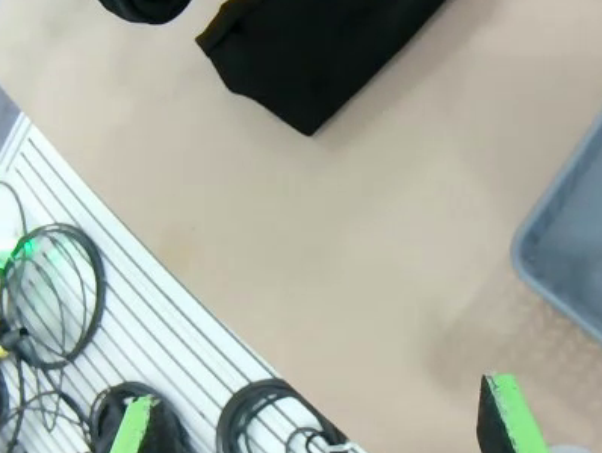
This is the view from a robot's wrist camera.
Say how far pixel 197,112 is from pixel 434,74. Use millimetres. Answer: 254
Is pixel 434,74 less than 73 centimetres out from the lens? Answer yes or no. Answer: Yes.
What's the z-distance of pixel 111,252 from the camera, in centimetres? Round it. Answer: 80
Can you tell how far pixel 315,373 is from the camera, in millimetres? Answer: 503
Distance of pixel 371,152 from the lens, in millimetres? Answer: 498
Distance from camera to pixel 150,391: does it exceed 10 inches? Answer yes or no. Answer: Yes.
